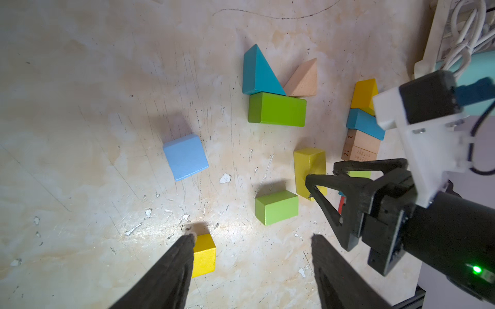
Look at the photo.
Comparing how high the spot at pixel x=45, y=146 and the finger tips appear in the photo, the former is higher.
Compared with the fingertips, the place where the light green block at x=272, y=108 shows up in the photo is higher.
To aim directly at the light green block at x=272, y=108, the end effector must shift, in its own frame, up.
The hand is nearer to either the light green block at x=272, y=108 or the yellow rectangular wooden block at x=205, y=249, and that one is the yellow rectangular wooden block.
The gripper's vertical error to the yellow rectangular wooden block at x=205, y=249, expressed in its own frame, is 73 mm down.
